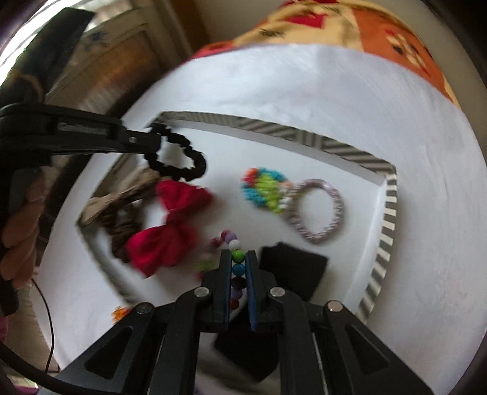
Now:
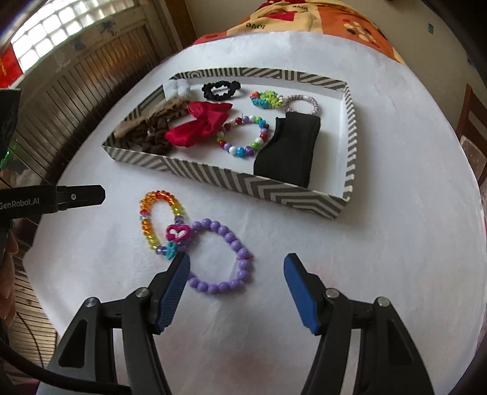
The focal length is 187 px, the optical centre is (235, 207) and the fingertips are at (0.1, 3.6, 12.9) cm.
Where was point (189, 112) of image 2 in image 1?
[161, 199]
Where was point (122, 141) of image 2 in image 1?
[93, 225]
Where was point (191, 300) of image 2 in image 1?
out of view
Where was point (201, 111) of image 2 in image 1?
[175, 202]
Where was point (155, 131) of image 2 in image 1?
[122, 226]
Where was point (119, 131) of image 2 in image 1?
[87, 216]
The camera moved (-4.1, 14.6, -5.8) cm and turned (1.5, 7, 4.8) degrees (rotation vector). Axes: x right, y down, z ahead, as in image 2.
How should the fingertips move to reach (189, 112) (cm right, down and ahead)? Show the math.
Same point in image 1: (161, 199)
Lens distortion: too large to triangulate
Depth by eye ≈ 24.9 cm
Right of the camera ≈ -6.9 cm
Down from the camera ≈ -14.4 cm
From the fingertips = (right, down, depth) − fingertips = (-6.9, -14.4, 24.9) − (0.1, 3.6, 12.9) = (-7.0, -18.0, 12.0) cm
Between the fingers? no
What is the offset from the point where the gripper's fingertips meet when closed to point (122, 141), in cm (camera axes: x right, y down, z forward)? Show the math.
Same point in image 1: (93, 225)
Lens distortion: too large to triangulate
Depth by eye ≈ 24.4 cm
Right of the camera ≈ -17.9 cm
Down from the camera ≈ -10.6 cm
From the fingertips = (right, down, depth) − fingertips = (-17.9, -10.6, 24.4) − (0.1, 3.6, 12.9) = (-18.0, -14.2, 11.5) cm
Between the fingers? no
